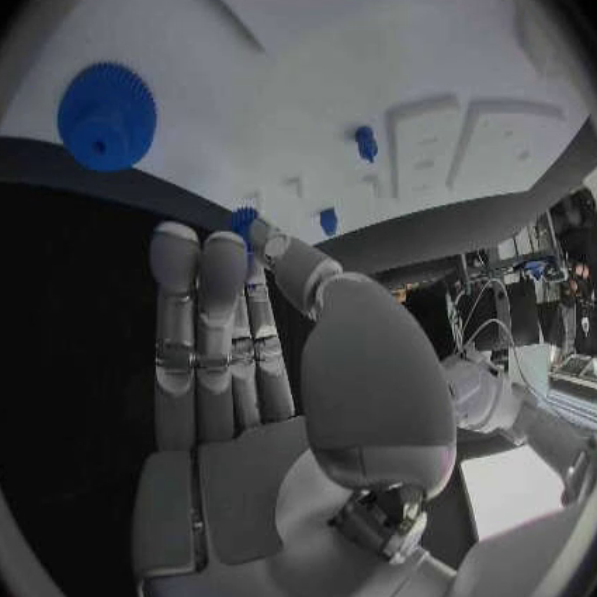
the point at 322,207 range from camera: 21 cm
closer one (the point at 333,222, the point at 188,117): The point at 188,117
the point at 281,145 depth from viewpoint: 12 cm
